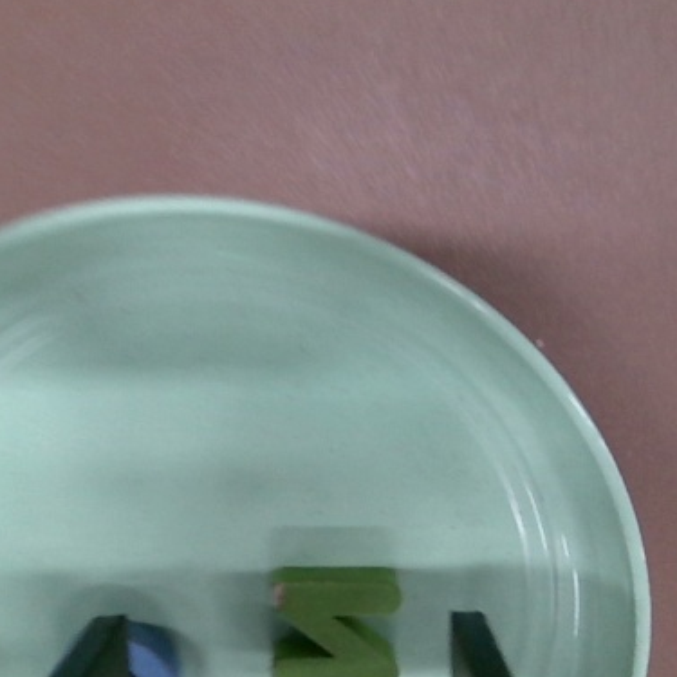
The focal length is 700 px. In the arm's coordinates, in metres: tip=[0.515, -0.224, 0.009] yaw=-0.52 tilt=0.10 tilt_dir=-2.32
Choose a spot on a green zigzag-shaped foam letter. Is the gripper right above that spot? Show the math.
Green zigzag-shaped foam letter: at (334, 627)
Going straight down, the gripper lands at: (290, 626)
Offset right in the image ≈ 0.011 m
Offset up in the image ≈ 0.001 m
Image right, in the arm's axes = (cos(yaw), sin(yaw)) = (cos(-0.52), sin(-0.52)) = (0.868, -0.497)
Image up, in the arm's axes = (-sin(yaw), cos(yaw)) = (0.497, 0.868)
Move = offset right × image right + offset up × image up = 0.011 × (0.868, -0.497) + 0.001 × (0.497, 0.868) = (0.010, -0.005) m
Target = tip + move = (0.515, -0.224) + (0.010, -0.005) = (0.525, -0.229) m
Length of the move = √(0.010² + (-0.005)²) = 0.011 m
Lined up (within 0.02 m)? 0.011 < 0.02, so yes
